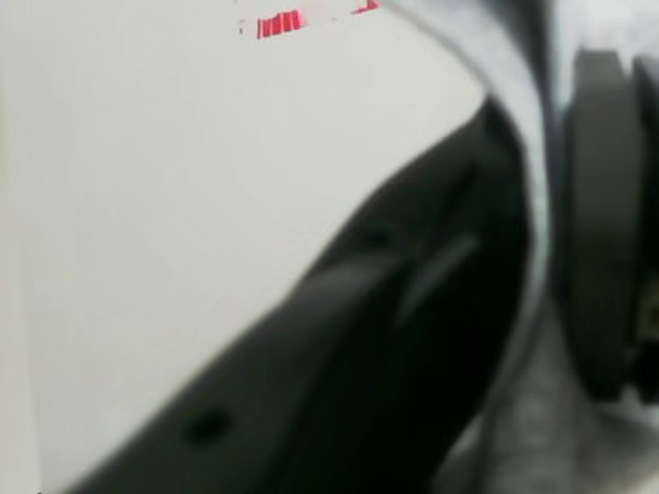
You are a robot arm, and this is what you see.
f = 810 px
The point at 238,292 appears at a camera distance of 36.8 cm.
The distance separating the point at 174,267 and the point at 301,406 is roughly 32.7 cm.
Given the point at 155,188 and the point at 604,244, the farther one from the lens is the point at 155,188.
The front-to-back separation from the point at 455,103 back to the point at 152,329 is 10.0 cm.
The actual distance between the point at 155,188 and the point at 455,103 is close to 15.6 cm.
